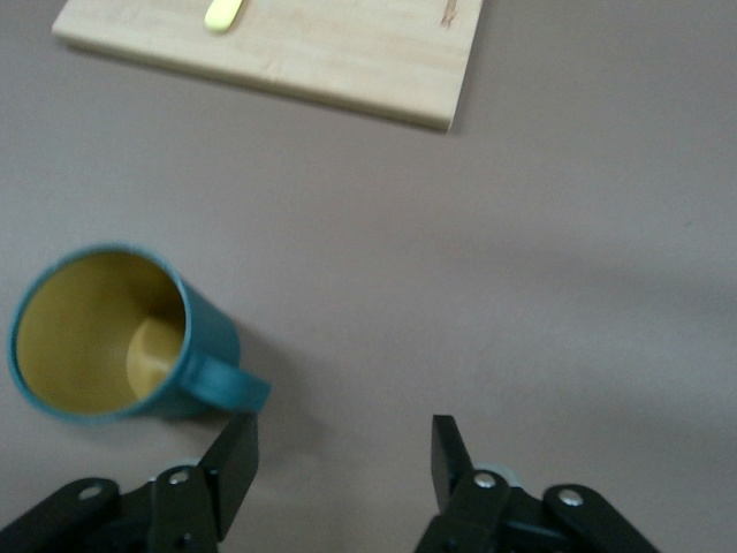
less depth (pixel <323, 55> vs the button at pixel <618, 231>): button not found
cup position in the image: <108, 335>
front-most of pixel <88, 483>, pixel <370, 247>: pixel <88, 483>
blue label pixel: not in frame
